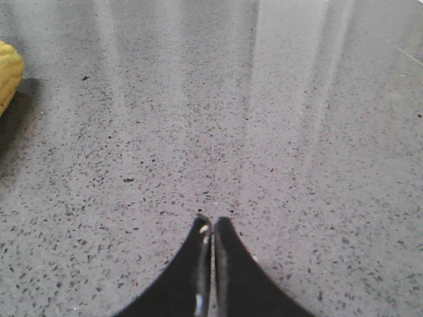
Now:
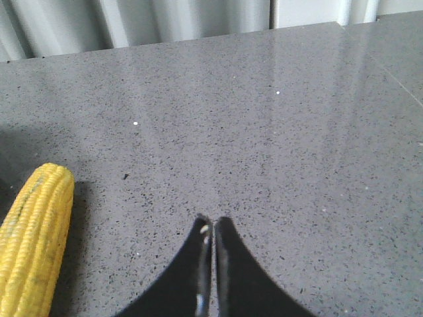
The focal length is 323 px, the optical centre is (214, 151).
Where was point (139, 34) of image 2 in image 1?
out of view
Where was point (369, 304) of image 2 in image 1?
[345, 182]
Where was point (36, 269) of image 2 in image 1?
out of view
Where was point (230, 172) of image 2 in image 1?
[203, 82]
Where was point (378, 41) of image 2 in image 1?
[360, 10]
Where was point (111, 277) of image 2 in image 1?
[51, 150]
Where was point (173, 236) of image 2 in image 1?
[131, 124]
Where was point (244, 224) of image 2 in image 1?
[213, 118]
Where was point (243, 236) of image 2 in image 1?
[211, 127]
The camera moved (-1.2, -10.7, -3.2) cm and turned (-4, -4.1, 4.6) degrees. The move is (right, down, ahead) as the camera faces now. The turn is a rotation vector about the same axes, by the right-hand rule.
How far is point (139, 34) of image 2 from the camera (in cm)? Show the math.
In image 1: out of view, so can't triangulate
Depth ~ 59.7 cm
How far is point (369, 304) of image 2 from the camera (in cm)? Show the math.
In image 1: (345, 182)
Lens distortion: small
With the camera's turn undone = (345, 182) rotated by (4, 4.1, -4.6) degrees = (374, 148)
Parallax in y = 148 - 304 = -156 px
Pixels from centre = 148 - 151 = -3 px
Depth = (focal length * move down - pixels from centre * move ahead) / parallax = (323 * (-10.7) - (-3) * (-3.2)) / (-156) = (-3456.1 - 9.6) / (-156) = -3465.7 / (-156) = 22.2 cm
